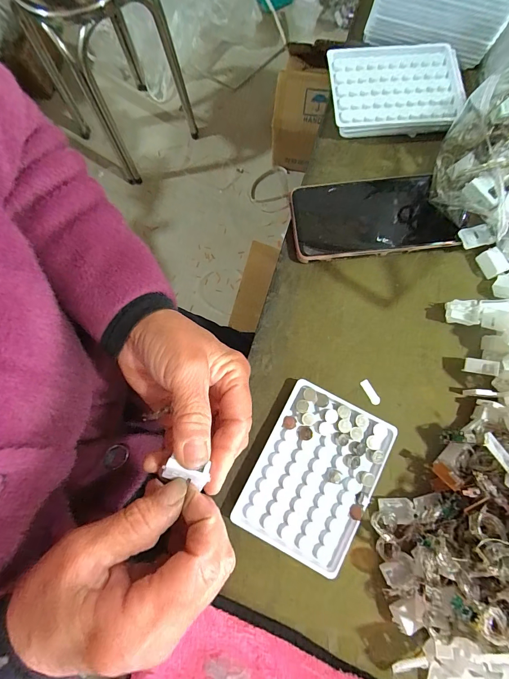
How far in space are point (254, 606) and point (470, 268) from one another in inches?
13.95

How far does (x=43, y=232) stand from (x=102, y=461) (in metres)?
0.220

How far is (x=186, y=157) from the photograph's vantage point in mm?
1207

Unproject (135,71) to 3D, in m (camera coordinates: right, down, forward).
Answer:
(-0.444, -1.001, 1.253)

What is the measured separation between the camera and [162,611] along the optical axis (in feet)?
0.522

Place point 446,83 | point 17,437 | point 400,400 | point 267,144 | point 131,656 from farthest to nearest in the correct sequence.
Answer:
point 267,144 → point 446,83 → point 400,400 → point 17,437 → point 131,656

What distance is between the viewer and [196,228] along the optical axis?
115.1cm

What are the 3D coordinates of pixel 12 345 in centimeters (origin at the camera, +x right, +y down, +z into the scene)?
(-14.6, 0.4, 20.3)

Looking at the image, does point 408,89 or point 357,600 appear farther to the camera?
point 408,89

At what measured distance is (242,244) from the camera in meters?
1.123

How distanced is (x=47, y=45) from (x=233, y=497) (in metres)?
1.370

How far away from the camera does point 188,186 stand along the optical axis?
46.67 inches

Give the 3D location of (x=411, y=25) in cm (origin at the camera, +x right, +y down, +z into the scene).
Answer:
(15.3, -30.6, 32.8)

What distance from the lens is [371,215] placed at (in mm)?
357

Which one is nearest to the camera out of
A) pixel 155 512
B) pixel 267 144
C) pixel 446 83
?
pixel 155 512

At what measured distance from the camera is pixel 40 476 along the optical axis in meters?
0.221

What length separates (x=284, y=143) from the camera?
1058 mm

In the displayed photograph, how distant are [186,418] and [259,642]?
0.650ft

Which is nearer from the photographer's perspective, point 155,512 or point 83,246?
point 155,512

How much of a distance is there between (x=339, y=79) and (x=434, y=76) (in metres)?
0.095

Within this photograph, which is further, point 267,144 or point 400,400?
point 267,144

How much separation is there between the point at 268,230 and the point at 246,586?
3.408 ft

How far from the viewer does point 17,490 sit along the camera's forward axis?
0.691ft
